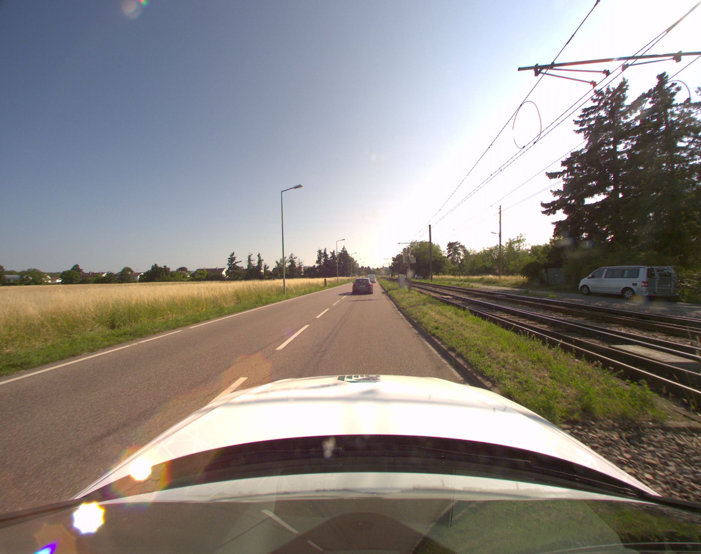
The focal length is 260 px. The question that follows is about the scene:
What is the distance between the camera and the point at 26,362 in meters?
4.77

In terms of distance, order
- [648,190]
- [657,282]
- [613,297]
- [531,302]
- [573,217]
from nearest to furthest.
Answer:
[531,302], [657,282], [613,297], [648,190], [573,217]

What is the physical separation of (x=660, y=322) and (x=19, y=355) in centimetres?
1645

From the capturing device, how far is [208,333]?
7.44 metres

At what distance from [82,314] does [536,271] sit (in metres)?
36.1

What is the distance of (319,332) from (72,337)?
614cm

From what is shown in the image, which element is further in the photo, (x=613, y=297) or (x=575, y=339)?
(x=613, y=297)

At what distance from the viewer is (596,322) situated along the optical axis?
827cm

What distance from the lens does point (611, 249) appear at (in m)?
21.9

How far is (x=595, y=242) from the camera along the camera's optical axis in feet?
73.6

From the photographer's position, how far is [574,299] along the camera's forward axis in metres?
14.0

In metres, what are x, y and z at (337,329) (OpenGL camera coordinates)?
(-0.54, -1.58, -7.75)

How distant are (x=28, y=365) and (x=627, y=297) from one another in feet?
78.9

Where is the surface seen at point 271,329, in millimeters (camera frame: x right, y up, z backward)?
(-2497, -1604, -7840)

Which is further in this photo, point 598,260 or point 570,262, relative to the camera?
point 570,262

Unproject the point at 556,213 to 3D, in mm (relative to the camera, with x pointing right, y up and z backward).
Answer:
(24431, 7398, -31843)

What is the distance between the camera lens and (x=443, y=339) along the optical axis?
5.74 m

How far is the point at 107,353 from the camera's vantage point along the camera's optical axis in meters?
5.45

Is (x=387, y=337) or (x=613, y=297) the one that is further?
(x=613, y=297)

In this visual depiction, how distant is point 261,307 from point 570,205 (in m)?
34.5

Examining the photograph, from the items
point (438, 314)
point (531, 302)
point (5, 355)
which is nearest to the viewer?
point (5, 355)

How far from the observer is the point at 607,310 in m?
10.2

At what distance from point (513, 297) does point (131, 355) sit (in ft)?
61.7
